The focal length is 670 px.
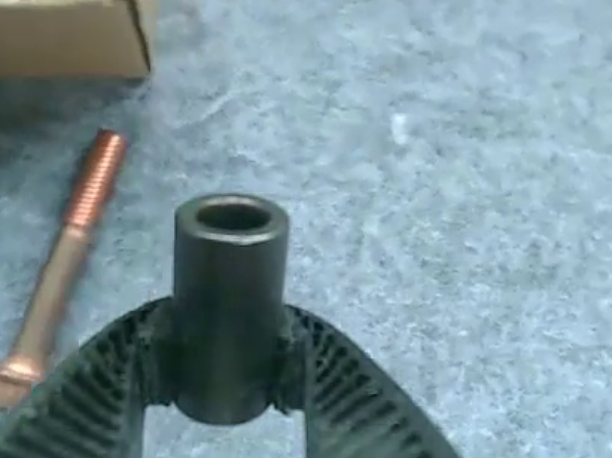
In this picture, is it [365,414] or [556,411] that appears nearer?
[365,414]

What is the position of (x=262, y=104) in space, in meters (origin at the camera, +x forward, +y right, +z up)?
(0.191, -0.012, 0.036)

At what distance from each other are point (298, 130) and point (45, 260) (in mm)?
79

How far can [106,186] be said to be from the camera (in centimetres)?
17.7

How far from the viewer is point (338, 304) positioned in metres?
0.187

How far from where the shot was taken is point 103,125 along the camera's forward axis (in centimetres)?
18.4

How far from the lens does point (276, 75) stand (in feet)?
0.631

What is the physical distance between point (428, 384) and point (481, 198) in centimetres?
5.4

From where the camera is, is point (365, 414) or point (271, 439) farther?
point (271, 439)

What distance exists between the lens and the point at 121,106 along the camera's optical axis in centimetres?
18.5

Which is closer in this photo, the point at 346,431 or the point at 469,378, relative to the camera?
the point at 346,431

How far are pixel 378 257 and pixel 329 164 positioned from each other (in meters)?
0.030

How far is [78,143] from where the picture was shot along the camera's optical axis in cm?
18.3

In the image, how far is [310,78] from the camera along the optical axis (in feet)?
0.635

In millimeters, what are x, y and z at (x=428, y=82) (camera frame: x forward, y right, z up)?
(198, 36, 43)

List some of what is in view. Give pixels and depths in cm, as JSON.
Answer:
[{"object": "bolt", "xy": [55, 265], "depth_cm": 17.0}, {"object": "black sleeve", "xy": [230, 281], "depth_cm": 10.4}]

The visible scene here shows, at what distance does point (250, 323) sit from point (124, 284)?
8.2cm

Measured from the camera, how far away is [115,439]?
90mm
